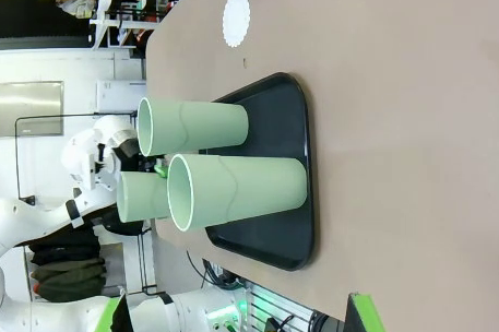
Hey, the place where the tray @ (277, 239) is: how would the cup @ (215, 190) have to move to get there, in the camera's left/right, up/down and forward/back? (Unit: centimetres) Count right and down and forward as positive. Answer in JSON.

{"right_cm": 8.5, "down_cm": 6.9, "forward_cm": 14.1}

Quick check: is the cup less than 3 centimeters wide? Answer in JSON.

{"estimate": false}

